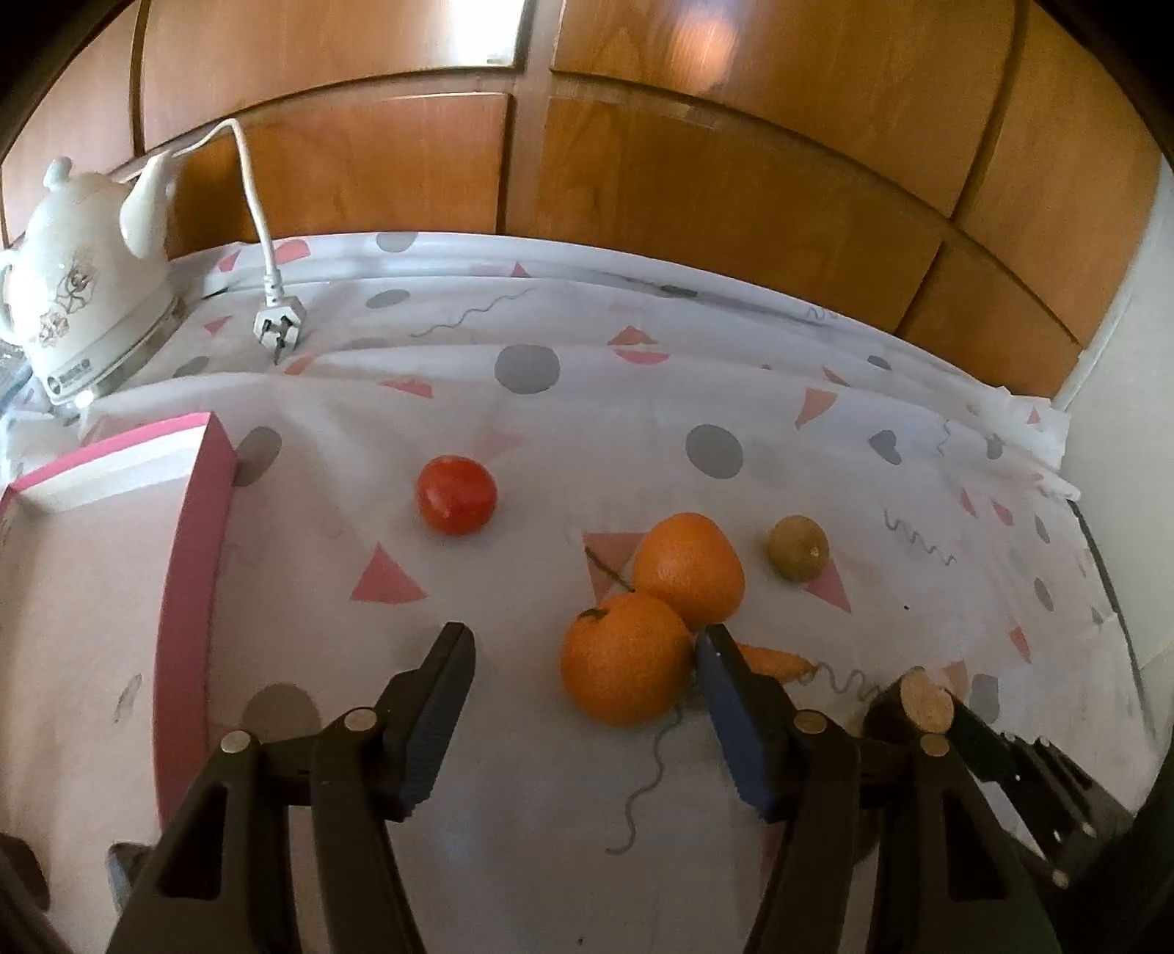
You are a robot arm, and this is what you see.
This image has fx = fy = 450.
how wide would u say the tomato seen at x=457, y=494 is
A rough figure will do. Don't use digits.
Three centimetres
which is deeper the brownish round fruit seen at x=798, y=547 or the pink box seen at x=199, y=558
The brownish round fruit
How distant is the tomato seen at x=457, y=494 from the pink box seen at x=199, y=558? A rough figure will do. Don't use digits.
Ten centimetres
